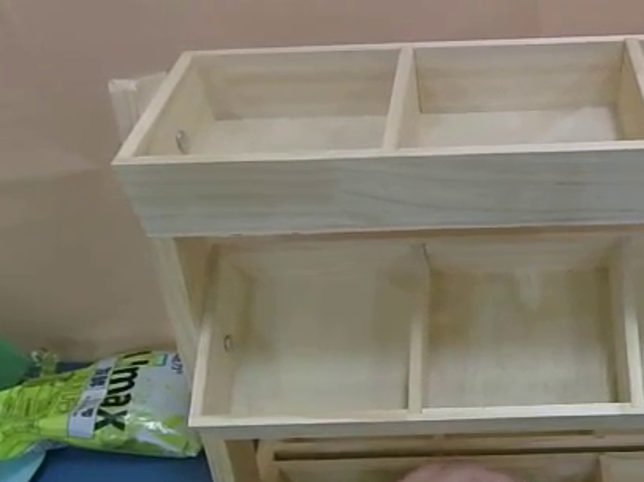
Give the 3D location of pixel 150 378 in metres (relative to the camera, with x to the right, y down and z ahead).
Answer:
(-0.153, 0.140, 0.716)

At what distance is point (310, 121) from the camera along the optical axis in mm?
486

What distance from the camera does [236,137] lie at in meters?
0.499

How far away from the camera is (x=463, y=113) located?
0.478 meters

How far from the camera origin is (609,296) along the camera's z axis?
18.81 inches

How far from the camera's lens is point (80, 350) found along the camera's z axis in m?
0.794

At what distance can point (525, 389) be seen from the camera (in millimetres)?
464

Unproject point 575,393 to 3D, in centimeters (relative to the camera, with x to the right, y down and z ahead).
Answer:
(16.1, 10.8, 45.5)

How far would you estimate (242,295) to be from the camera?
0.533 metres

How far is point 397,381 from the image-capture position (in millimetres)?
485

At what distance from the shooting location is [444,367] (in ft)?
1.586

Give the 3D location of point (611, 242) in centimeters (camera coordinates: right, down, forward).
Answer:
(18.5, -0.1, 46.2)
